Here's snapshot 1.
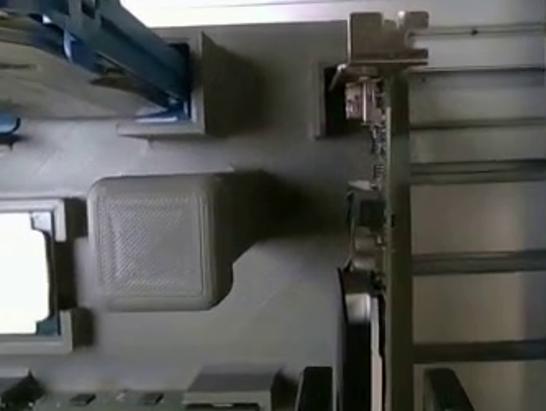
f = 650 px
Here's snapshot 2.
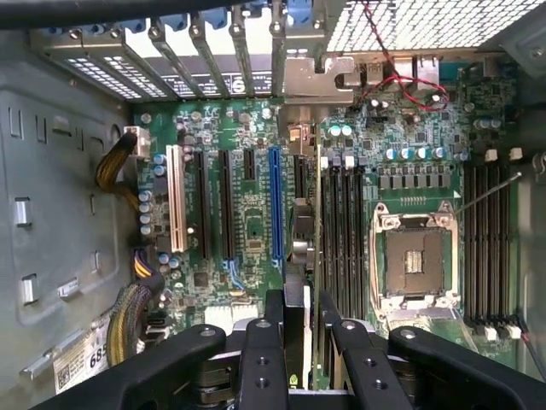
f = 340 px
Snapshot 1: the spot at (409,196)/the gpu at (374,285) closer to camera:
The gpu at (374,285).
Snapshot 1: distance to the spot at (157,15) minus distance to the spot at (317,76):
4.9 centimeters.
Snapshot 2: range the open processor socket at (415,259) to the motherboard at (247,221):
14.7 centimeters.
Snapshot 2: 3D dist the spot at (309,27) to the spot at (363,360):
15.4 centimeters.
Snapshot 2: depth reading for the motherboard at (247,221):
28.4 centimeters.
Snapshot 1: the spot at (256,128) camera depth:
27.8 centimeters.
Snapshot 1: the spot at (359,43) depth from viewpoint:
15.2 centimeters.
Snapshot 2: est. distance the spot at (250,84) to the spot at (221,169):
7.0 centimeters.
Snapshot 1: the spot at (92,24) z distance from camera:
15.4 centimeters.
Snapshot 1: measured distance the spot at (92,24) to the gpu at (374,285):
11.2 centimeters.
